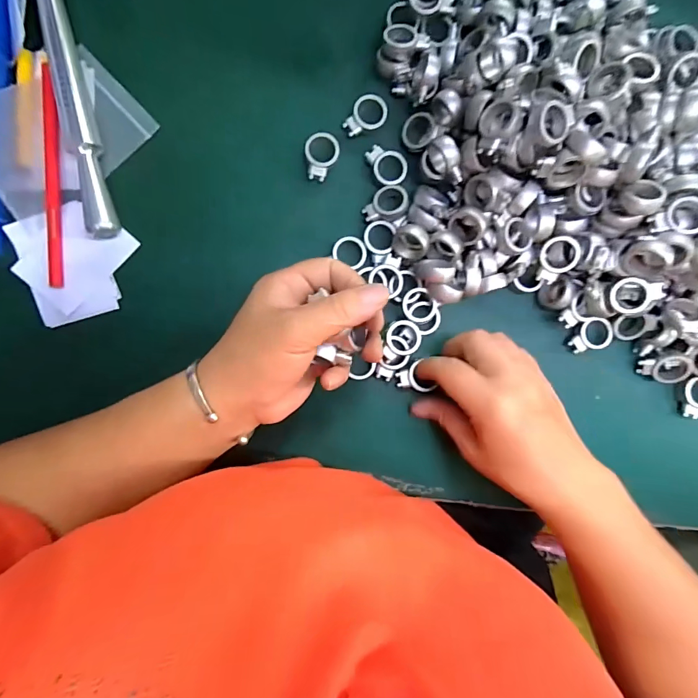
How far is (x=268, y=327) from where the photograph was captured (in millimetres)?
213

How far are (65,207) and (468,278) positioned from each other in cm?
29.7

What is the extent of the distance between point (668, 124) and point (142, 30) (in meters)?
0.377

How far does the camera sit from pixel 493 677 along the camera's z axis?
0.170 metres

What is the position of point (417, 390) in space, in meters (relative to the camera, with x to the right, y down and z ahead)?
(0.052, 0.032, 0.314)

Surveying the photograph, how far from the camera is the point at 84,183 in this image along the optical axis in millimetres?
283

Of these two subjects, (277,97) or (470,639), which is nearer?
(470,639)

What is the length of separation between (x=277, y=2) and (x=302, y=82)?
5.5cm

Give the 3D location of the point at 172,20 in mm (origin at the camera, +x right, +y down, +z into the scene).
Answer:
(-130, -241, 299)

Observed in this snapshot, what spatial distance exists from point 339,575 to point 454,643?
5.7 centimetres

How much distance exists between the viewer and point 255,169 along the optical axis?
0.307 m

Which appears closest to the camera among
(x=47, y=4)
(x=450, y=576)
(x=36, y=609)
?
(x=36, y=609)

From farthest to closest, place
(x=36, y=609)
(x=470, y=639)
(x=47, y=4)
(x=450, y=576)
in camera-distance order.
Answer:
(x=47, y=4), (x=450, y=576), (x=470, y=639), (x=36, y=609)

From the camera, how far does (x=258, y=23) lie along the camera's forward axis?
0.298 metres

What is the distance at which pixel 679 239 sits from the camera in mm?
279

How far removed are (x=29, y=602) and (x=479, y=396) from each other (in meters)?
0.236

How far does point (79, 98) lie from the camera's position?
0.931 ft

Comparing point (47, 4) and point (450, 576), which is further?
point (47, 4)

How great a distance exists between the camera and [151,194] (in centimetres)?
30.0

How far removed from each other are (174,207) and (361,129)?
15.2 centimetres

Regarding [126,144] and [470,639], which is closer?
[470,639]

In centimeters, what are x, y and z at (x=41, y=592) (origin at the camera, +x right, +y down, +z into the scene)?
(-10.9, 8.7, 14.1)

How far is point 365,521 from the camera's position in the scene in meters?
0.223
